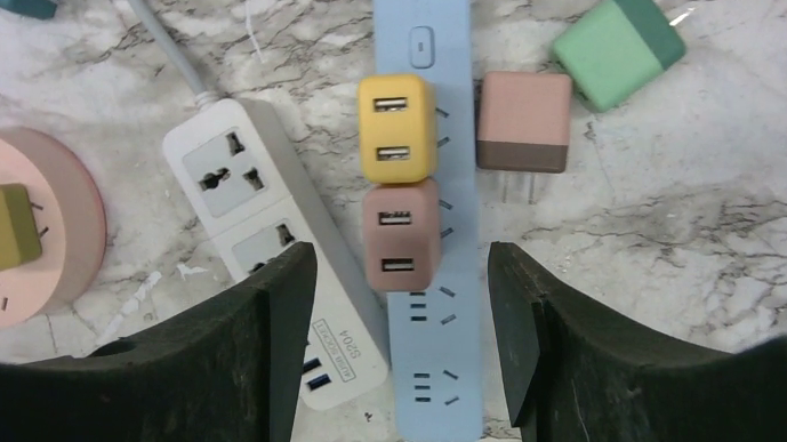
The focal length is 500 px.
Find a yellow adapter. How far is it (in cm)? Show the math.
Pixel: (396, 103)
Edge pixels: (395, 74), (400, 183)
Span in the image = √((400 − 395)² + (183 − 74)²) = 109 px
True span ≈ 4.0 cm
Depth = focal length × true span / span in the image = 500 × 4.0 / 109 = 18.3 cm
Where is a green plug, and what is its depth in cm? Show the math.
Pixel: (623, 45)
Edge pixels: (574, 79), (663, 14)
Span in the image = √((663 − 574)² + (79 − 14)²) = 110 px
True span ≈ 4.5 cm
Depth = focal length × true span / span in the image = 500 × 4.5 / 110 = 20.5 cm
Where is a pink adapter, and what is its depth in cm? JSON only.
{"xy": [14, 154], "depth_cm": 24.9}
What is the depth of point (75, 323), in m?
0.292
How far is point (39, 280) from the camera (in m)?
0.257
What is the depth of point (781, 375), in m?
0.036
